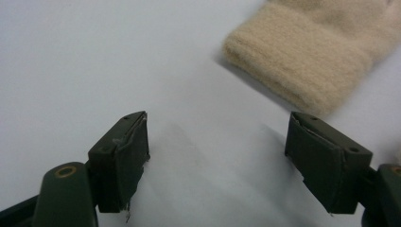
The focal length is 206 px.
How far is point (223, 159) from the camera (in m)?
0.108
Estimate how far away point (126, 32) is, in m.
0.153
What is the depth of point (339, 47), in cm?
11.9
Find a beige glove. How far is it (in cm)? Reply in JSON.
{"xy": [303, 71], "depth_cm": 11.2}
